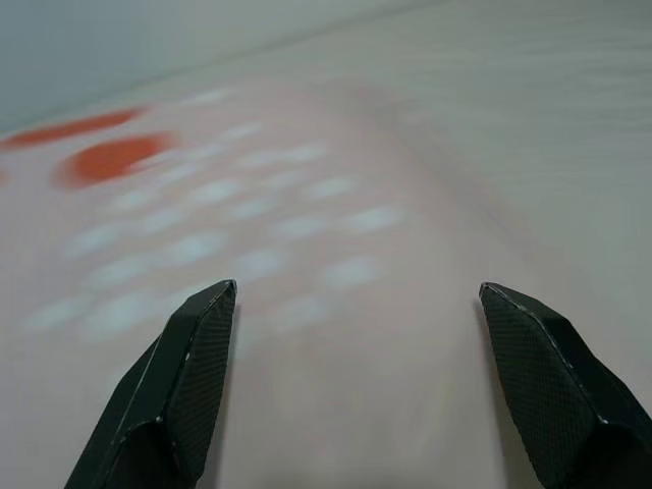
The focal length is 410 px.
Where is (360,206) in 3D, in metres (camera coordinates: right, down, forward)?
(0.012, -0.012, 0.146)

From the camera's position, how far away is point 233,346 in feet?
0.367

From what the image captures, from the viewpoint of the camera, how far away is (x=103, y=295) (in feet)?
0.418

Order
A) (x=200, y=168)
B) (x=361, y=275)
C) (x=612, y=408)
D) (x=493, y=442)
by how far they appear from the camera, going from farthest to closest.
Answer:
1. (x=200, y=168)
2. (x=361, y=275)
3. (x=493, y=442)
4. (x=612, y=408)

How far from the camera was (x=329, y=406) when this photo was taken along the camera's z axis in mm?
98

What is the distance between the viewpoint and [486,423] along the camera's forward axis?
9.5cm

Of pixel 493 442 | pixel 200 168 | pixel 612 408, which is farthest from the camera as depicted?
pixel 200 168

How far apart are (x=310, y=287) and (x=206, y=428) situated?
1.96 inches

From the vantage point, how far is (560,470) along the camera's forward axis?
0.241ft

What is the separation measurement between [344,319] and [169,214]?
8.3 centimetres

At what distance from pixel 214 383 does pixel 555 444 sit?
66mm

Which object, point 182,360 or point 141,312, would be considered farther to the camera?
point 141,312

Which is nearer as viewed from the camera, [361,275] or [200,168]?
[361,275]

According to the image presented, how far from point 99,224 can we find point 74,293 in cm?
3.5

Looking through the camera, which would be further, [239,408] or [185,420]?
[239,408]

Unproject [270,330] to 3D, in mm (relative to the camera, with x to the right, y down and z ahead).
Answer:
(-15, 25, 114)

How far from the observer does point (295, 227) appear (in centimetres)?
14.2

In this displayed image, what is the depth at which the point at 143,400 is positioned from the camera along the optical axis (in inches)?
2.65

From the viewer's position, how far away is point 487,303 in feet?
0.327

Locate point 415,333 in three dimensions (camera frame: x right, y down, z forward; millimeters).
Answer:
(23, 25, 109)

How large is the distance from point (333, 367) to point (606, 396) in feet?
0.190

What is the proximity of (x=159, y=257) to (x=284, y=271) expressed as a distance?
0.145ft

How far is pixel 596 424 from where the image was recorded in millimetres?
64
